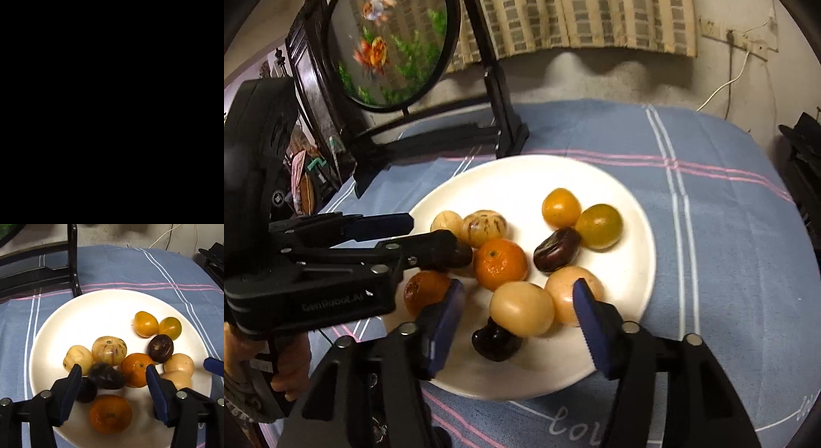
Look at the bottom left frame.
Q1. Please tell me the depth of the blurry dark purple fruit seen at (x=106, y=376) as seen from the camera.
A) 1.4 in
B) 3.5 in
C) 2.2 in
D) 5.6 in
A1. D

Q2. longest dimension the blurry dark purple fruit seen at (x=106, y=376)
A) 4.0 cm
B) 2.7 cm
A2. A

